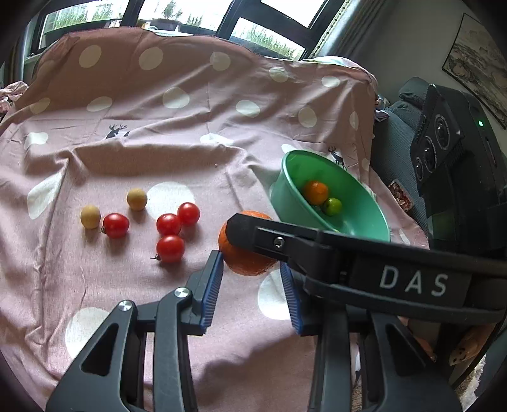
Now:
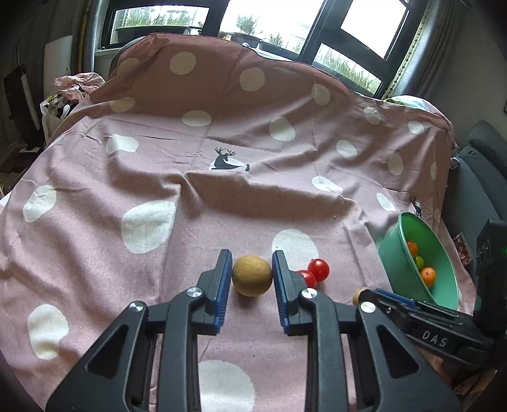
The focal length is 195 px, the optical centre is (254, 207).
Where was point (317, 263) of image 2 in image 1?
[186, 206]
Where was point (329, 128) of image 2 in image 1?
[227, 90]
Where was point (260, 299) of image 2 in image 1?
[129, 247]
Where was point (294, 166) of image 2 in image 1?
[182, 128]
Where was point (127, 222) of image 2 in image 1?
[30, 197]
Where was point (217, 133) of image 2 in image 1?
[113, 112]
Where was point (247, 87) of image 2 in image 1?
[146, 67]
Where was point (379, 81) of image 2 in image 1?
[302, 49]
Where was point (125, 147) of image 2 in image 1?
[37, 141]
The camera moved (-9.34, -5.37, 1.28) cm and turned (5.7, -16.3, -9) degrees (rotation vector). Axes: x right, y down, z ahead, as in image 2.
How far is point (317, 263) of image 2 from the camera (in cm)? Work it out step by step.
In image 1: (186, 206)
Lens distortion: too large to triangulate
Depth ≈ 21.6 cm
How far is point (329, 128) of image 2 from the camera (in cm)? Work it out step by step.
In image 1: (227, 90)
Lens distortion: too large to triangulate
Depth ≈ 47.5 cm
